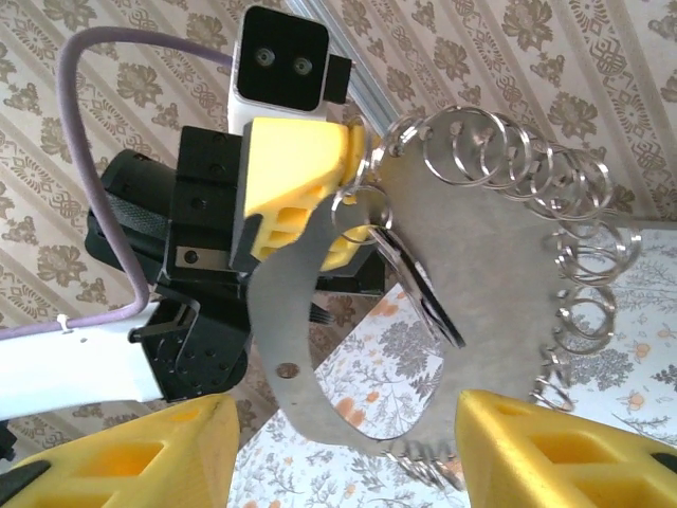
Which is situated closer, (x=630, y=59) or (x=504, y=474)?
(x=504, y=474)

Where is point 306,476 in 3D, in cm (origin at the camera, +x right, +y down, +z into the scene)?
(-5.0, 31.4, 57.9)

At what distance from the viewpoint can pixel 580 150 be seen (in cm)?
56.4

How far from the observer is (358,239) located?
0.13 m

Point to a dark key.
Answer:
(423, 296)

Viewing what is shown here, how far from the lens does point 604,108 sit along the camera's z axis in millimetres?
496

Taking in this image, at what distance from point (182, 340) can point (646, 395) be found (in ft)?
1.35

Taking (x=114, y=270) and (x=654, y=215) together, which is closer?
(x=654, y=215)

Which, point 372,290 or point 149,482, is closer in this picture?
point 149,482

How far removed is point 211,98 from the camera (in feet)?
2.33

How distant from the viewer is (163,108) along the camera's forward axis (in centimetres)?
68.1

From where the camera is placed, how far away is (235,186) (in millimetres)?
186

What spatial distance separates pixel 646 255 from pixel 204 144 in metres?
0.54

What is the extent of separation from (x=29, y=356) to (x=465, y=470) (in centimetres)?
30.1

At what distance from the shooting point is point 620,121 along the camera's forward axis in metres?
0.49

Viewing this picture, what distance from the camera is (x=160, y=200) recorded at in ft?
0.76

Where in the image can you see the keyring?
[508, 265]

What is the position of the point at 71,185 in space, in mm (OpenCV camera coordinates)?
(-422, -106, 639)

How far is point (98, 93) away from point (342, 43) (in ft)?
1.38
